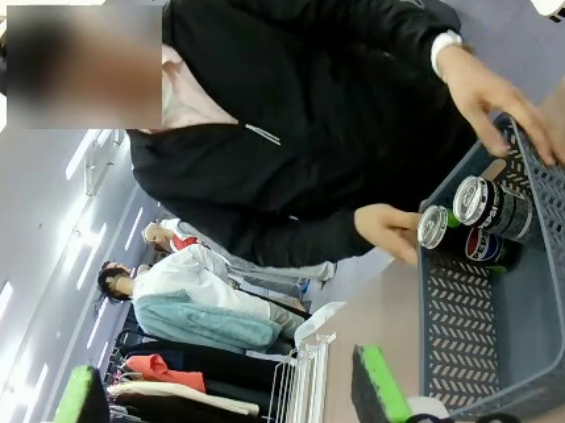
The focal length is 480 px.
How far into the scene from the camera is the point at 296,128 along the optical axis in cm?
73.0

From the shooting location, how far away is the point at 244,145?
0.74m

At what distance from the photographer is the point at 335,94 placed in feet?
2.39

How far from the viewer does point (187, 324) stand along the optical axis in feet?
6.35

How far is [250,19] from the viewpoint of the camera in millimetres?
701

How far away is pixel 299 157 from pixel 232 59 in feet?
0.60

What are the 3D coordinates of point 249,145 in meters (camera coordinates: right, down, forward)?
(-0.050, -0.102, 0.736)

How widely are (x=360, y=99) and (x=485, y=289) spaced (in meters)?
0.34

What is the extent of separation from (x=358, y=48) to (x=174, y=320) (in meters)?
1.49

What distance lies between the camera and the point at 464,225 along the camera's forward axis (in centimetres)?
60.0

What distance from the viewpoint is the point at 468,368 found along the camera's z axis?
1.820 ft

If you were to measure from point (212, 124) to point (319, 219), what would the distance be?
0.23m

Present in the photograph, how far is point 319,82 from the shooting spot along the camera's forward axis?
0.72m

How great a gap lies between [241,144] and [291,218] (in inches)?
6.26

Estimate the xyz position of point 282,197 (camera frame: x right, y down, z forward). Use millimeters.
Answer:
(1, -23, 760)

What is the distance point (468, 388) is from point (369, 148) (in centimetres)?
39.3

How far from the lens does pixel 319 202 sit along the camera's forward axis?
0.78 metres

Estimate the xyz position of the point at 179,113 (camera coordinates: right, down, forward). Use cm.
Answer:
(-15.6, -15.0, 71.5)
